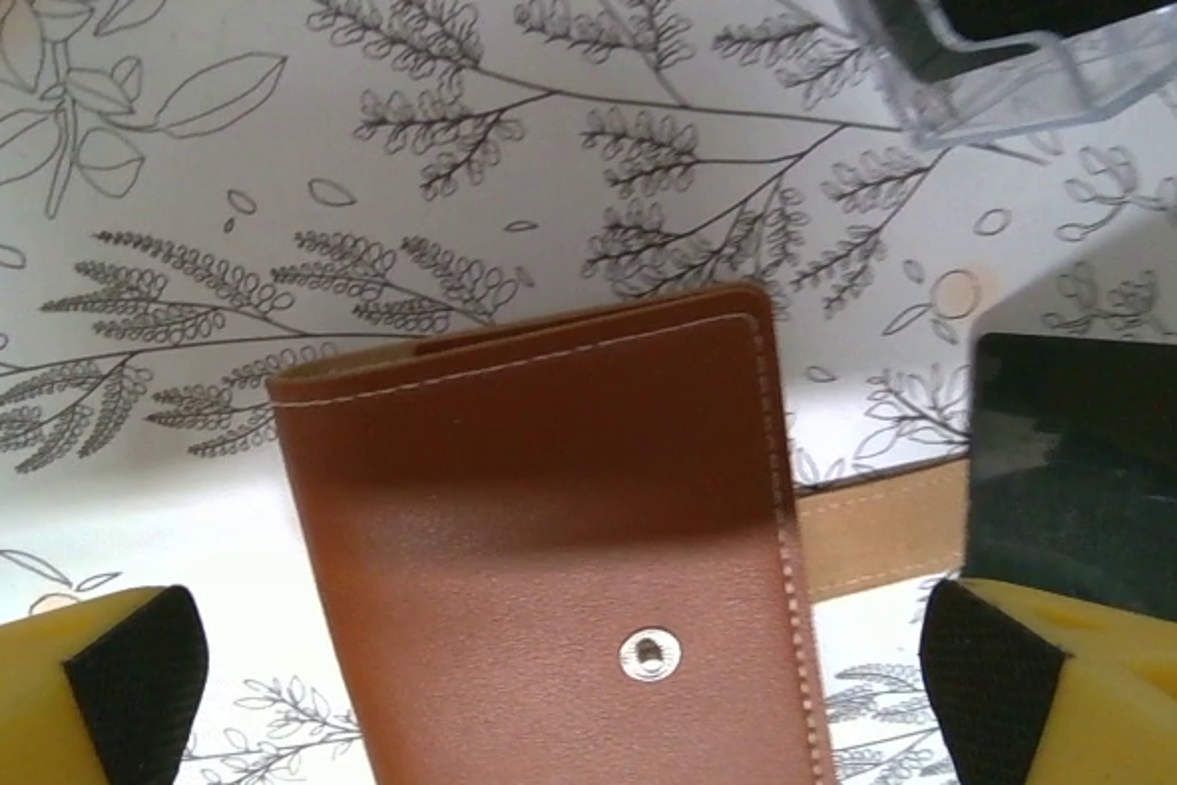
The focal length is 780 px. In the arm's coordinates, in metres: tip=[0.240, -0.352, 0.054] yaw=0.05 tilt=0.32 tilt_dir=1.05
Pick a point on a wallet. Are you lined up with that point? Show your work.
Wallet: at (546, 509)
Spot straight below the gripper: (538, 554)
Offset right in the picture ≈ 0.001 m
Offset up in the picture ≈ 0.006 m
Picture right, in the arm's axes = (cos(yaw), sin(yaw)) = (cos(0.05), sin(0.05)) = (0.999, 0.050)
Picture up, in the arm's axes = (-sin(yaw), cos(yaw)) = (-0.050, 0.999)
Move = offset right · picture right + offset up · picture up = 0.001 · (0.999, 0.050) + 0.006 · (-0.050, 0.999) = (0.001, 0.006) m
Target = tip + move = (0.240, -0.352) + (0.001, 0.006) = (0.241, -0.346) m
Length of the move = √(0.001² + 0.006²) = 0.006 m
Lined up (within 0.02 m)? 0.006 < 0.02, so yes
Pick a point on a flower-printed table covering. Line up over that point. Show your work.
Flower-printed table covering: at (249, 116)
Spot straight below the gripper: (538, 554)
Offset right in the picture ≈ -0.038 m
Offset up in the picture ≈ 0.062 m
Picture right, in the arm's axes = (cos(yaw), sin(yaw)) = (cos(0.05), sin(0.05)) = (0.999, 0.050)
Picture up, in the arm's axes = (-sin(yaw), cos(yaw)) = (-0.050, 0.999)
Move = offset right · picture right + offset up · picture up = -0.038 · (0.999, 0.050) + 0.062 · (-0.050, 0.999) = (-0.041, 0.060) m
Target = tip + move = (0.240, -0.352) + (-0.041, 0.060) = (0.199, -0.292) m
Length of the move = √((-0.041)² + 0.060²) = 0.073 m
Lined up before moving (within 0.02 m)? 0.073 ≥ 0.02, so no
